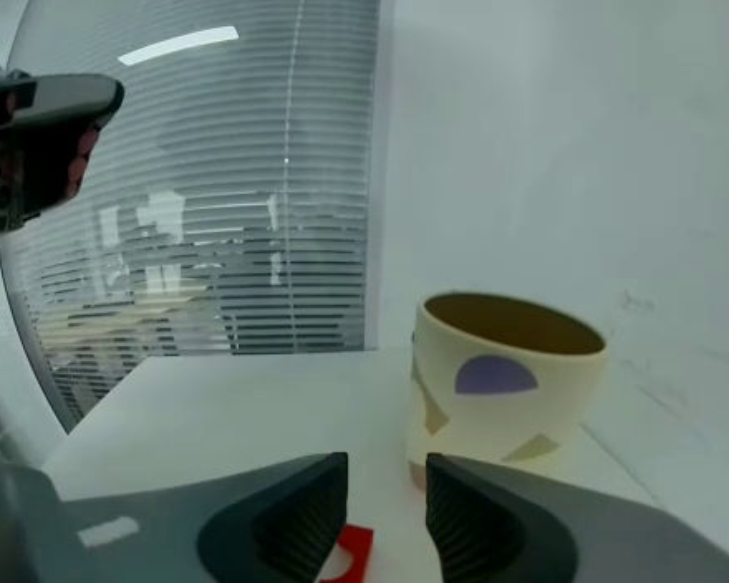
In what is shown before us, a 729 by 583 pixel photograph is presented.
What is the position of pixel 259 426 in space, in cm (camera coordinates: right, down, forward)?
(-14.9, 18.1, 30.3)

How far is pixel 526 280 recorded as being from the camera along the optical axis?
0.524 meters

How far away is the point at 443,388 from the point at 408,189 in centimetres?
39.7

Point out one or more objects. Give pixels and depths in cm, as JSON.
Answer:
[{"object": "table", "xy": [239, 403], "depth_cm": 34.9}, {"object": "container", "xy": [504, 378], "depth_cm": 13.8}, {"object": "red block", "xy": [358, 558], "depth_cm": 12.4}]

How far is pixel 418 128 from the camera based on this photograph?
0.439m

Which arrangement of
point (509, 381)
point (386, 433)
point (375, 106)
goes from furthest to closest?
point (375, 106)
point (386, 433)
point (509, 381)

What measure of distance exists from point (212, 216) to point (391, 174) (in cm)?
35.8

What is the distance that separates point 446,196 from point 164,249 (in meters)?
0.588

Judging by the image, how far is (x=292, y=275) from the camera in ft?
1.686

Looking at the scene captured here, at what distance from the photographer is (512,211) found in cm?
48.5

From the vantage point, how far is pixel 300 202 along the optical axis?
483 mm

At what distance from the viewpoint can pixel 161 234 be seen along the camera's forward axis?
460 millimetres

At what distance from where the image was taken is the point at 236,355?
1.752 ft

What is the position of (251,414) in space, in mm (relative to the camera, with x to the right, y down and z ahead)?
(-170, 175, 325)

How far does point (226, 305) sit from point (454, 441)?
1.679 feet

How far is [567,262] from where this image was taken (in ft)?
1.354

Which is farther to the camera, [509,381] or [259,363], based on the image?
[259,363]

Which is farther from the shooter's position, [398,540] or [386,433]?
[386,433]
